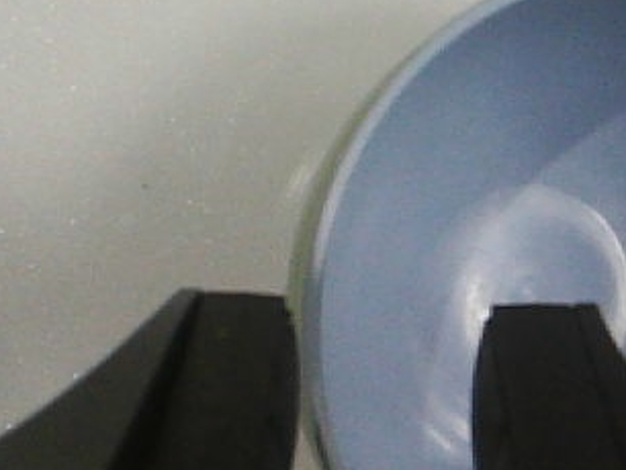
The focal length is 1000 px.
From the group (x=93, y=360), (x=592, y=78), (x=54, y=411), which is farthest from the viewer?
(x=93, y=360)

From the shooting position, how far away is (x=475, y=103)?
22.3 centimetres

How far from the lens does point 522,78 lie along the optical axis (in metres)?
0.222

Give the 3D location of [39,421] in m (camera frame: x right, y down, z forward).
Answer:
(-0.023, 0.016, 0.090)

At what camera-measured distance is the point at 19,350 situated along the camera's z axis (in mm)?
245

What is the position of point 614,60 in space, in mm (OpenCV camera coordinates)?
(68, -39, 219)

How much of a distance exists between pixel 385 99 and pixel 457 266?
65 mm

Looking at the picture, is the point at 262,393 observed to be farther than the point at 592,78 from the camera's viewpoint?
No

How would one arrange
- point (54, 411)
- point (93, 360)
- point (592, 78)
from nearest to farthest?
point (54, 411)
point (592, 78)
point (93, 360)

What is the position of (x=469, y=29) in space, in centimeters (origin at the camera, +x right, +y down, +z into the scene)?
(3.0, -3.9, 18.7)

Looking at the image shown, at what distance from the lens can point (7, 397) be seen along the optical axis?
24.5 centimetres

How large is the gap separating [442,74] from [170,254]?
8.3cm

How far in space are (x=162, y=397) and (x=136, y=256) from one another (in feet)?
0.501

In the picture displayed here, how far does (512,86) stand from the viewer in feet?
0.732

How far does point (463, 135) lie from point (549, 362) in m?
0.132

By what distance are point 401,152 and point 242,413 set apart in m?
0.129

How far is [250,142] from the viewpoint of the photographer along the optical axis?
25.0cm

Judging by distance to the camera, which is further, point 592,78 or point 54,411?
point 592,78

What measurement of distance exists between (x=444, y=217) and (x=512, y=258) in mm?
22

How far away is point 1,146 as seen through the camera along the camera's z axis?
24.4 centimetres

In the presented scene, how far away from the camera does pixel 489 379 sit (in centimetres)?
10.3

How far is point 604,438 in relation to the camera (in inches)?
3.52
